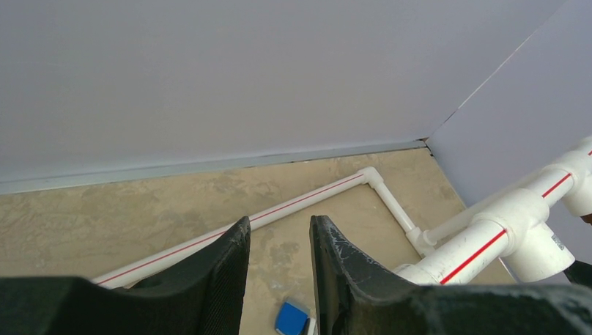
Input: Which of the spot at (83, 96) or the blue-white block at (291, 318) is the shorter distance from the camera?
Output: the spot at (83, 96)
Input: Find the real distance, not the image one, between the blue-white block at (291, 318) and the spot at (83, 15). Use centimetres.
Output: ~47.7cm
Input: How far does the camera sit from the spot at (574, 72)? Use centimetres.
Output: ~63.8cm
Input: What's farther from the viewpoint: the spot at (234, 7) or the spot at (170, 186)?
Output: the spot at (170, 186)
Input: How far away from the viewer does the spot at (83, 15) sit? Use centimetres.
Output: ~33.7cm
